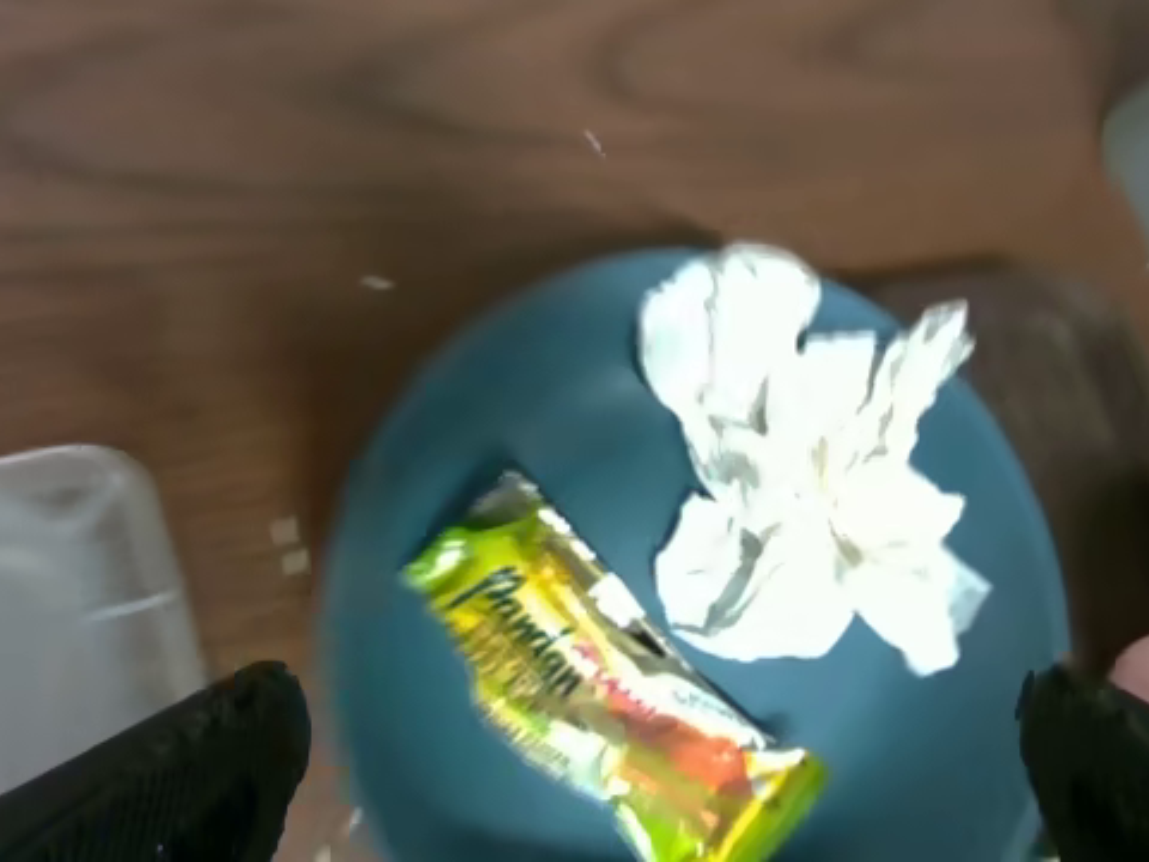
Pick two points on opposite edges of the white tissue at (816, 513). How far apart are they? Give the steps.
Actual span ≈ 12.1 cm
Opposite edges: (800, 263), (825, 650)
Apparent span = sqrt((825 - 800)^2 + (650 - 263)^2) = 388 px
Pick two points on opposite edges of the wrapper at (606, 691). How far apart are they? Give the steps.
Actual span ≈ 5.0 cm
Opposite edges: (536, 765), (660, 635)
Apparent span = sqrt((660 - 536)^2 + (765 - 635)^2) = 180 px
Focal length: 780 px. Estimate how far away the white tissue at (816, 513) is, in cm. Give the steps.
Distance = focal length * actual span / apparent span = 780 * 12.1 / 388 = 24.3 cm
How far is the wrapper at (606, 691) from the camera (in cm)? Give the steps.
Distance = focal length * actual span / apparent span = 780 * 5.0 / 180 = 21.7 cm
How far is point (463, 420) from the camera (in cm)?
21.5
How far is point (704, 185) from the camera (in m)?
0.293
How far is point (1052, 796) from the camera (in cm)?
9.2
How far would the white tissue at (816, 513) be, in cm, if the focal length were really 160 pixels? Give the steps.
Distance = focal length * actual span / apparent span = 160 * 12.1 / 388 = 5.0 cm
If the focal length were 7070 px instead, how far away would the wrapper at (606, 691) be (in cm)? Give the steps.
Distance = focal length * actual span / apparent span = 7070 * 5.0 / 180 = 196.4 cm
